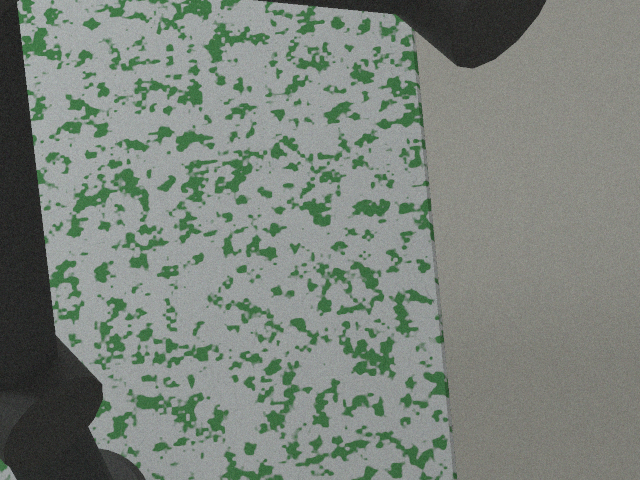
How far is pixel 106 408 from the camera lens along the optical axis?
120.2 centimetres

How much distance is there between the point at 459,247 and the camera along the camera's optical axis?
224.0cm

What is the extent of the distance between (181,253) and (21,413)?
0.311 metres

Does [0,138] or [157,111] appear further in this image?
[157,111]

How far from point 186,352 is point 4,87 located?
43.9 cm

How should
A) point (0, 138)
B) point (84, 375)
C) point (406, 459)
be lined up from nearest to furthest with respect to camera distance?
point (0, 138) < point (84, 375) < point (406, 459)

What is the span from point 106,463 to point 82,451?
4.08 inches

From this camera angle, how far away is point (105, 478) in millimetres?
1089

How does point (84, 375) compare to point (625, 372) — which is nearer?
point (84, 375)

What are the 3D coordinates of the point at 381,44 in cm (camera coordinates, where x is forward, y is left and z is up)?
(131.3, -4.0, 12.6)

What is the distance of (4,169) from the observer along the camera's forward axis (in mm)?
832

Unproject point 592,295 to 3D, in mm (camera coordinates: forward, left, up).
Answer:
(2194, -293, -60)

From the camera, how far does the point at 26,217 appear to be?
2.846 ft

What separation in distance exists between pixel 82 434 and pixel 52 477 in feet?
0.090

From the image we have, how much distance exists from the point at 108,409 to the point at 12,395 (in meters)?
0.248

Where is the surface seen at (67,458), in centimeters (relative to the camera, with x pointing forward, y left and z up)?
(103.3, 12.8, -11.0)

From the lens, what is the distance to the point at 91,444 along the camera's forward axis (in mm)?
1058

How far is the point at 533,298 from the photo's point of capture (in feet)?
7.215

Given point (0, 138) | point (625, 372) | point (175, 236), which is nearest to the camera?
point (0, 138)

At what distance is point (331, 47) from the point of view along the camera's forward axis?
1.316 m

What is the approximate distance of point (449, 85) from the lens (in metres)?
2.347

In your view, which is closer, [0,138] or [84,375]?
[0,138]

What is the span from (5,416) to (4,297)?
0.266 feet
